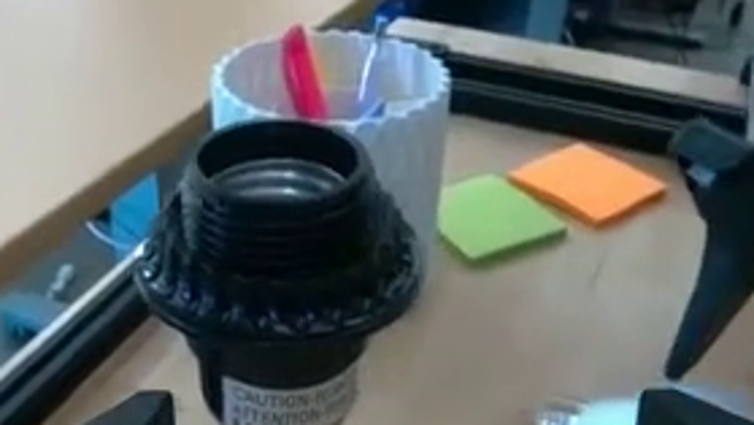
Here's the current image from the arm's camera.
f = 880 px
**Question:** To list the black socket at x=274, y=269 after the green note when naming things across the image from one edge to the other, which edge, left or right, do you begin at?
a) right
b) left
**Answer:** a

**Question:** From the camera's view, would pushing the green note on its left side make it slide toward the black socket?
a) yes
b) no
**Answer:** b

